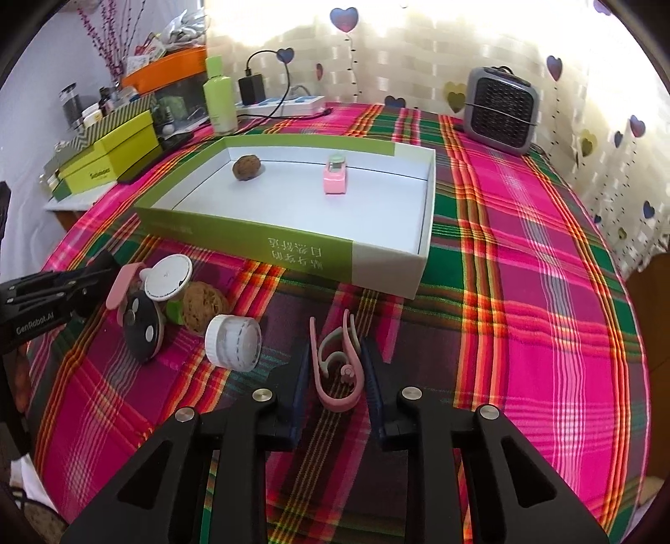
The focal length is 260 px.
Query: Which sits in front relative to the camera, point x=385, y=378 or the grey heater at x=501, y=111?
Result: Point x=385, y=378
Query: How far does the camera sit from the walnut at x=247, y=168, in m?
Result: Approx. 0.231 meters
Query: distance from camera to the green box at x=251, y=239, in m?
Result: Approx. 0.151 meters
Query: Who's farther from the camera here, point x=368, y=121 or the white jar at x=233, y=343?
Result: Point x=368, y=121
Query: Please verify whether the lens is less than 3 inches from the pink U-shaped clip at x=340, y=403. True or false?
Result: False
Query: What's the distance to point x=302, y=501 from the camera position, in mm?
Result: Approx. 82 millimeters
